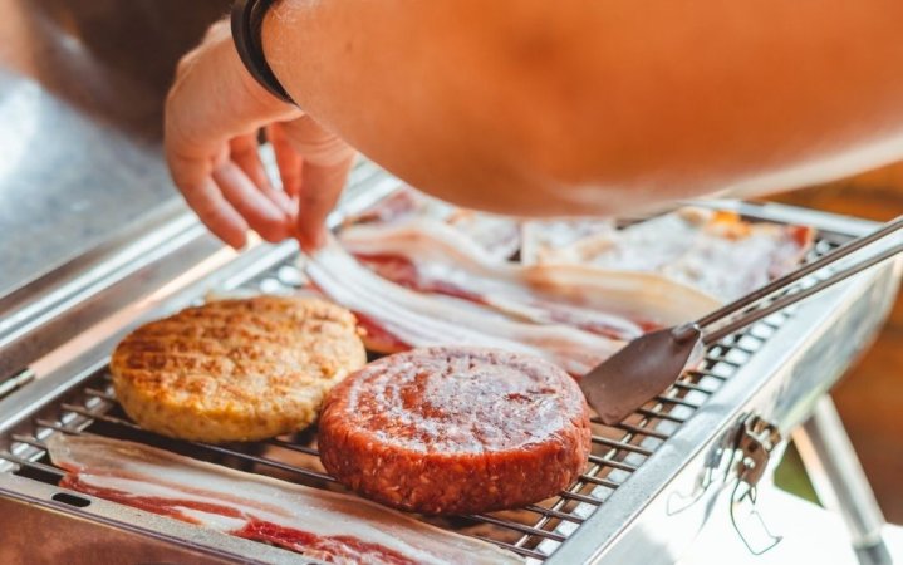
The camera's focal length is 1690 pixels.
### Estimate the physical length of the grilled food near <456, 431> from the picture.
10.6cm

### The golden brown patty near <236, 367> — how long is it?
10.8cm

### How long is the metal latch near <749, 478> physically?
5.8cm

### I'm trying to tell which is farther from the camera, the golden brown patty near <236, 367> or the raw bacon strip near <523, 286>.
The raw bacon strip

